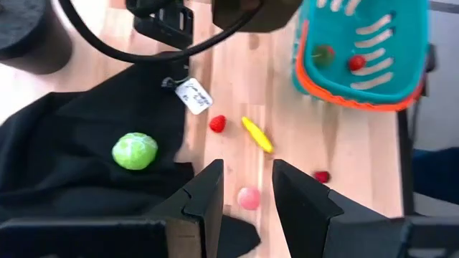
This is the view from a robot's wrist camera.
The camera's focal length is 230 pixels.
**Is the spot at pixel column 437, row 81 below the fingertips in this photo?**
no

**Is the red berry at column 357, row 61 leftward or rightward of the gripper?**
right

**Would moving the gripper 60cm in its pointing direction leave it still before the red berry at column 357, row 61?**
no

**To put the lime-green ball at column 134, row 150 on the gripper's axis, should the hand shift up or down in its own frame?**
down

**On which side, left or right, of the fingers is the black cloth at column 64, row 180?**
left

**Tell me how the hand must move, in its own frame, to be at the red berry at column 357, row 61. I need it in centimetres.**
right: 19.6cm, up: 3.3cm, forward: 29.7cm

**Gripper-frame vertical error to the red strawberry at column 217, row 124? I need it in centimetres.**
down: 5.0cm

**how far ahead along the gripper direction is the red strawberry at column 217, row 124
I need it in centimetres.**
22.2cm

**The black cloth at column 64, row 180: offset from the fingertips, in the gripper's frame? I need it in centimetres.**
left: 21.1cm, down: 9.5cm, forward: 14.3cm

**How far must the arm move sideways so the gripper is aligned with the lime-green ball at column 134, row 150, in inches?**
left: 5.1in

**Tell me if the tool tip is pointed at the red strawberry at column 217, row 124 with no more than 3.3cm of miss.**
no

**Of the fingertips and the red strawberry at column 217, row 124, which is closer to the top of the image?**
the red strawberry at column 217, row 124

